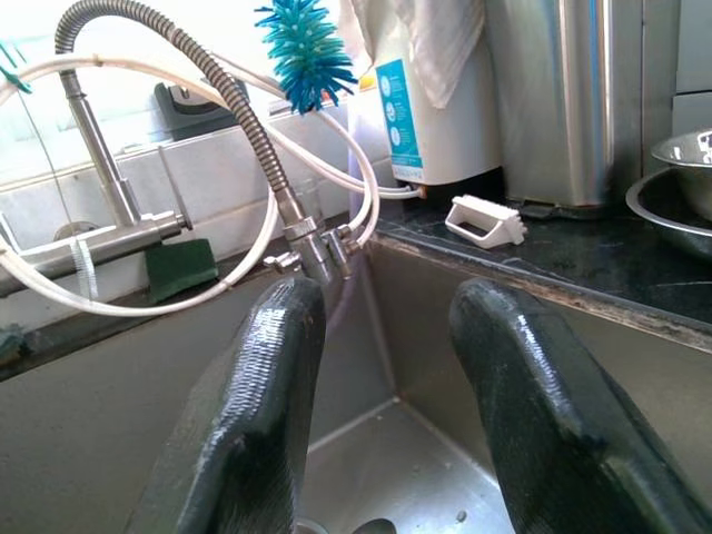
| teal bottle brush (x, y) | (303, 50) |
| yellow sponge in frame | Nope |
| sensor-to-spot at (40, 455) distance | 37 centimeters |
